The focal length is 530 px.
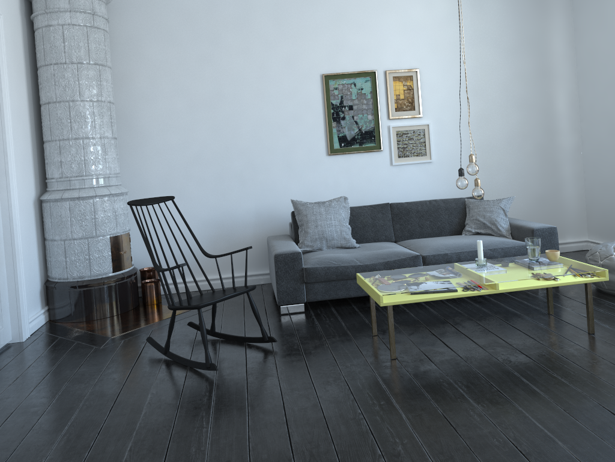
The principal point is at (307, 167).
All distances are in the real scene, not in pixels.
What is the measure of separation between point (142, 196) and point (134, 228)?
0.32 m

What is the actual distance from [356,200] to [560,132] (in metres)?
2.32

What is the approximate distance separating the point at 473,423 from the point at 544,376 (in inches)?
25.5

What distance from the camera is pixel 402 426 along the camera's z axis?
2.31m

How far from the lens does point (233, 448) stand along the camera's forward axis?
223 centimetres

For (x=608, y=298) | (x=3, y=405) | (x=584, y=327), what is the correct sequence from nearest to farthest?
1. (x=3, y=405)
2. (x=584, y=327)
3. (x=608, y=298)

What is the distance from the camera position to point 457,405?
2.45 meters

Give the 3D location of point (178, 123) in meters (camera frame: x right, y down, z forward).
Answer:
(-1.25, -0.43, 5.12)

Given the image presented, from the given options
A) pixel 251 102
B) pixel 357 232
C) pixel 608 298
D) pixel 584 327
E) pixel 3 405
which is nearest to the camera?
pixel 3 405

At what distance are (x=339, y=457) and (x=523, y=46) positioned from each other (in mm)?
4749

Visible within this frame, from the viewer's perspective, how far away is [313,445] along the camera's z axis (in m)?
2.20

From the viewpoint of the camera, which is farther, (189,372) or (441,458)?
(189,372)

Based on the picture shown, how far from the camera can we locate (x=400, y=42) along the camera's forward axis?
5.40 metres

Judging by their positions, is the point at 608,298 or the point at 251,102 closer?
the point at 608,298

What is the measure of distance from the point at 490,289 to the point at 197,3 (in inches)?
148

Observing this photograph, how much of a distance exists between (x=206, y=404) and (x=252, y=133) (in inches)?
117

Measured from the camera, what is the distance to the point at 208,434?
236 cm

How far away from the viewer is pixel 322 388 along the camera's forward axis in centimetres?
274

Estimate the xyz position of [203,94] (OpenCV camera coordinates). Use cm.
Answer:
(-101, -72, 515)

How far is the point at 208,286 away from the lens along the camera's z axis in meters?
5.14

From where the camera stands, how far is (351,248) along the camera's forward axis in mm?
4622

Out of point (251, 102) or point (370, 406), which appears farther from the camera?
point (251, 102)

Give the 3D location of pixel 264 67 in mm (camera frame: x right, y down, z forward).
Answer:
(-424, -988, 5223)
